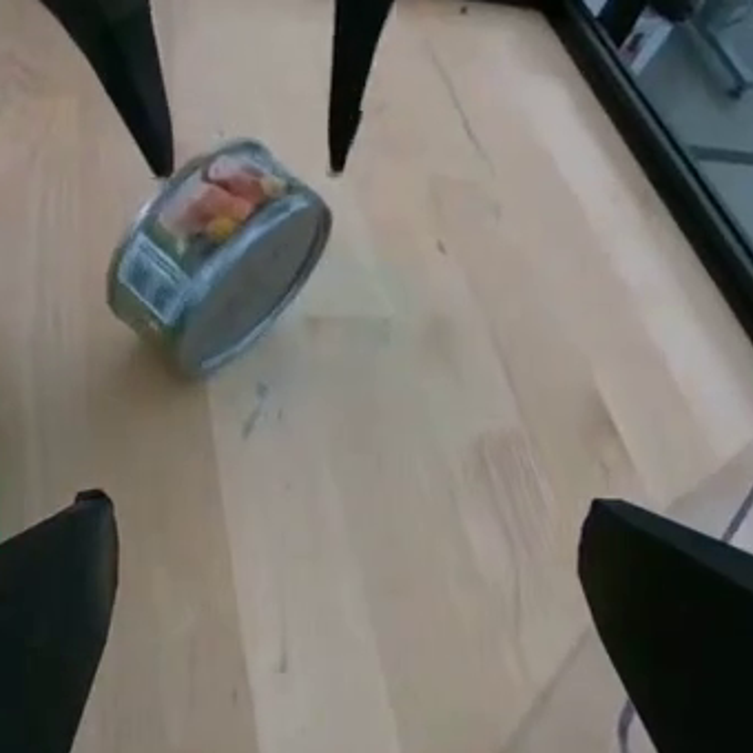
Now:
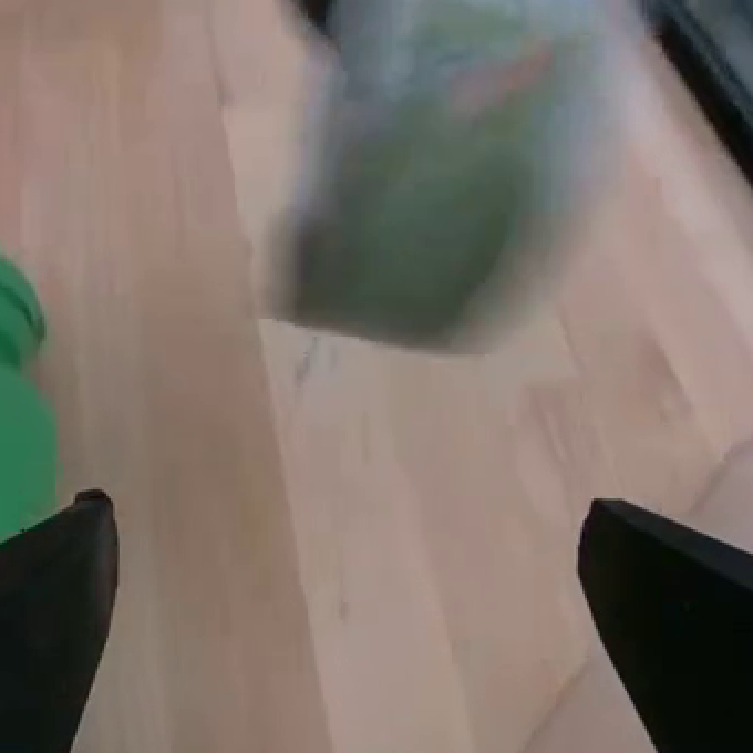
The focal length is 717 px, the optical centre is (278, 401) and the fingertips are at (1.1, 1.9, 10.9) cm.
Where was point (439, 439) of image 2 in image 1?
[384, 491]
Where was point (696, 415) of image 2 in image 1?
[638, 470]
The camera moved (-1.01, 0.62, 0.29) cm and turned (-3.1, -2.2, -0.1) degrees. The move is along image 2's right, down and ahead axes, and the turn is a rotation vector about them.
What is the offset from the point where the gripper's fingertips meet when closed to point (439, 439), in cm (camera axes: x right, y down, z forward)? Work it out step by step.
Same point in image 1: (384, 491)
Lens distortion: small
Corrected for the turn = (384, 491) rotated by (3.1, 2.2, 0.1) degrees = (412, 452)
Disparity in x = 412 − 439 = -27 px
Pixels from centre = 412 − 278 = 134 px
Depth = (focal length × move right − pixels from centre × move ahead) / disparity = (717 × (-1.01) − 134 × 0.29) / (-27) = (-724.17 − 38.86) / (-27) = -763.03 / (-27) = 28.3 cm
Right of the camera = (x − centre x) × depth / focal length = (439 − 278) × 28.3 / 717 = 6.4 cm
Down from the camera = (y − centre y) × depth / focal length = (439 − 401) × 28.3 / 717 = 1.5 cm
From the fingertips = (right, down, depth) − fingertips = (6.4, 1.5, 28.3) − (1.1, 1.9, 10.9) = (5.3, -0.4, 17.4) cm
Between the fingers? no
